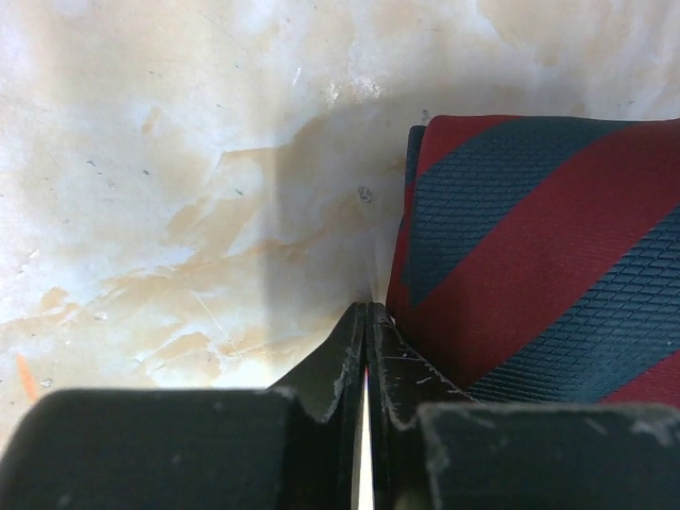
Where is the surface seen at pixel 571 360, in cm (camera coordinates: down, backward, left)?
(2.3, -9.6, -5.0)

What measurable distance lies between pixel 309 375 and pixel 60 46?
8.7 centimetres

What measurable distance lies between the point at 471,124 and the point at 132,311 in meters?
0.102

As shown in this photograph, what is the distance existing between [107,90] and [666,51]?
0.175 metres

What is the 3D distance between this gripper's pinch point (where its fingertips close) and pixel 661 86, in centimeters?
13.4

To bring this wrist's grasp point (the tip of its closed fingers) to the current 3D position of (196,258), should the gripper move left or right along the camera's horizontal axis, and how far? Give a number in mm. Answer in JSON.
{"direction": "left", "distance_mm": 47}

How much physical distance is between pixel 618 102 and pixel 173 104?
0.144 m

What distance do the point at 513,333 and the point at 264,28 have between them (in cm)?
9.2

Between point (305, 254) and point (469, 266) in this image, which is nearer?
point (469, 266)

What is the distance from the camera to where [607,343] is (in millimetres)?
93

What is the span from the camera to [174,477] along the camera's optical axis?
30 millimetres

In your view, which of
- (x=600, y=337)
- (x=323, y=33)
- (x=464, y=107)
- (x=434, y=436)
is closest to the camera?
(x=434, y=436)

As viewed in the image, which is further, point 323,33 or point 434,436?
point 323,33

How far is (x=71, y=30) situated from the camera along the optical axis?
0.100m

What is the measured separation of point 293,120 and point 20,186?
0.066m

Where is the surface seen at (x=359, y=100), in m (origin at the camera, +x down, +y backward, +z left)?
(-0.042, -0.125, -0.005)

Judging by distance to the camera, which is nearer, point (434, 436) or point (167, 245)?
point (434, 436)

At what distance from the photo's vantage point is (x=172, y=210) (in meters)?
0.121

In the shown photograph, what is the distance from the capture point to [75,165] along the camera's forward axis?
110mm

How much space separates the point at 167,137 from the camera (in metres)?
0.114

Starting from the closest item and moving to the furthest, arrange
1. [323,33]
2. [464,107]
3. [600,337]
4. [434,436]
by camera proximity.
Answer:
[434,436]
[600,337]
[323,33]
[464,107]

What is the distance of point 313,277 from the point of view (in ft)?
0.467

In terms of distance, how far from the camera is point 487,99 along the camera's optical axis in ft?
0.450

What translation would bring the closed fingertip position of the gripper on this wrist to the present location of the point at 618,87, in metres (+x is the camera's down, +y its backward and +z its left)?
(-0.077, -0.002, -0.088)

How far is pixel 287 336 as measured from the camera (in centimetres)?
14.8

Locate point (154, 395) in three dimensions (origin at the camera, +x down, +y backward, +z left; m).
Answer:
(0.010, -0.034, 0.014)
